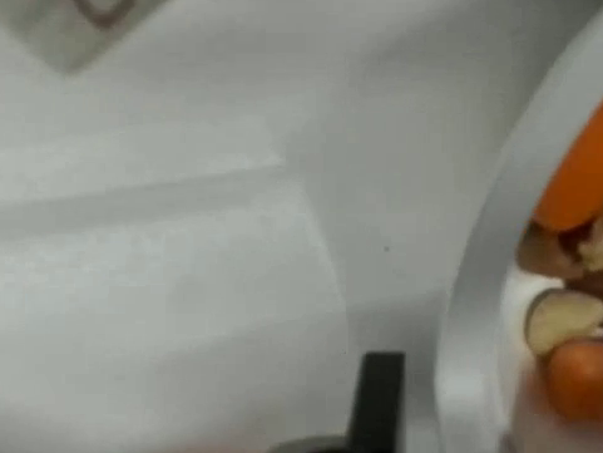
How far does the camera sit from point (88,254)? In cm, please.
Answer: The depth is 18.3 centimeters.
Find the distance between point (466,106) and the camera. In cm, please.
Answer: Close to 17.5 centimeters.
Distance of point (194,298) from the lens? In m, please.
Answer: Somewhere near 0.195 meters.
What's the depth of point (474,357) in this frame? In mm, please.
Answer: About 141 millimeters.
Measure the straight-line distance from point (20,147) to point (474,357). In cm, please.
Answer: My estimate is 8.5 centimeters.
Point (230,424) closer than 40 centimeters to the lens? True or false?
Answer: true
